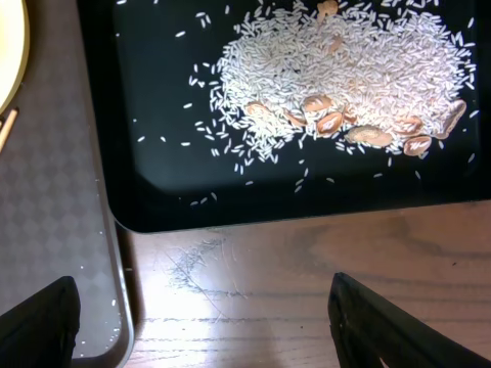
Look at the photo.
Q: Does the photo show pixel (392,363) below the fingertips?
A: yes
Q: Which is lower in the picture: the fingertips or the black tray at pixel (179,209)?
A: the fingertips
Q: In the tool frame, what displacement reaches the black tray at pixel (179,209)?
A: left 1.5 cm, then down 5.5 cm, then forward 15.5 cm
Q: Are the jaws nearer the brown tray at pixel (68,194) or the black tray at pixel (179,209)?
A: the black tray
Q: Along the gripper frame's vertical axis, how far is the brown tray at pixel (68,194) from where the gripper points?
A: down 4.9 cm
